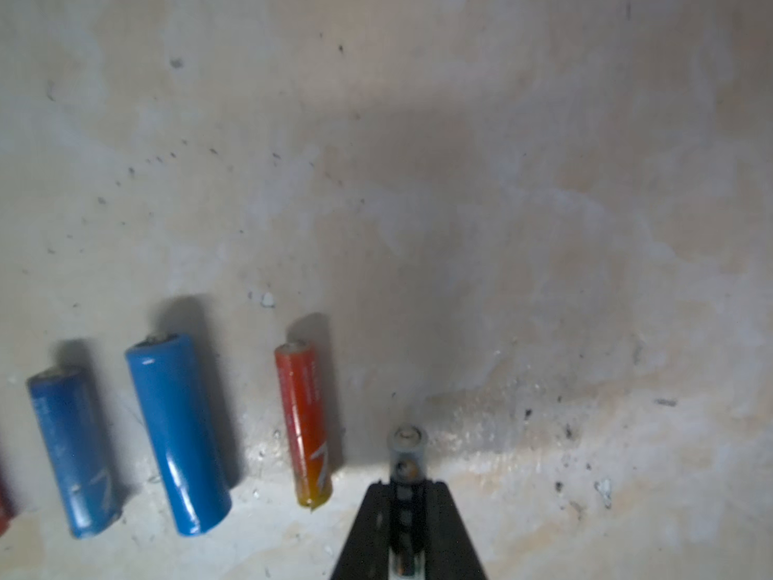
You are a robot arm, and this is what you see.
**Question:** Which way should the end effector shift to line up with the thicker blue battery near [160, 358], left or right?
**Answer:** left

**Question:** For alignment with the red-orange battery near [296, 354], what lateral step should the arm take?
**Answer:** left 0.025 metres

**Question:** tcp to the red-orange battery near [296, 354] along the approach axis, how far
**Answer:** 0.012 metres

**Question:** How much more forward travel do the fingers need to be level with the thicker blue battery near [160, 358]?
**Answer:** 0.006 metres

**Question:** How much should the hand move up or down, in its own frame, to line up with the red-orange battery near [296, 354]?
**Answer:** up 0.037 metres

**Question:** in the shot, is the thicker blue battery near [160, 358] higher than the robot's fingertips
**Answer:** yes

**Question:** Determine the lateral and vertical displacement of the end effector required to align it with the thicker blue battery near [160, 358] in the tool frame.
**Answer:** left 0.055 metres and up 0.040 metres

